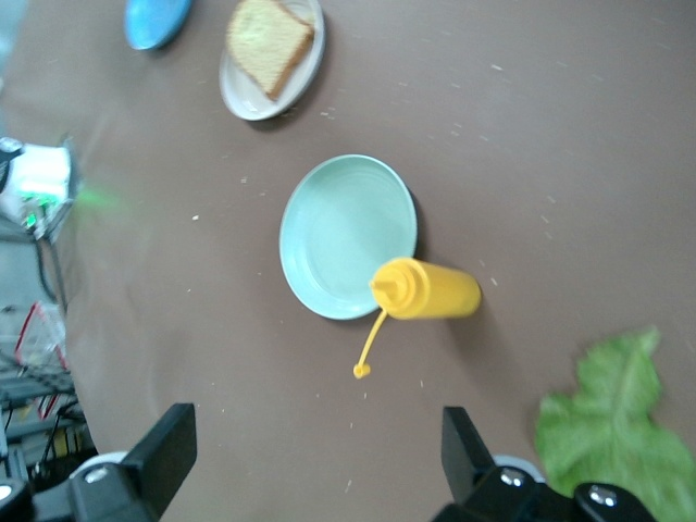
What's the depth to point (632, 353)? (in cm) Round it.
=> Approximately 35 cm.
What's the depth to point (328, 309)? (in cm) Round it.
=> Approximately 51 cm.
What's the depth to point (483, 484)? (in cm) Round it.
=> Approximately 10 cm.
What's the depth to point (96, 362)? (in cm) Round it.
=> Approximately 87 cm.
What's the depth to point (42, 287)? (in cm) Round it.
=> Approximately 108 cm.
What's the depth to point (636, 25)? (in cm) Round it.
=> Approximately 37 cm.
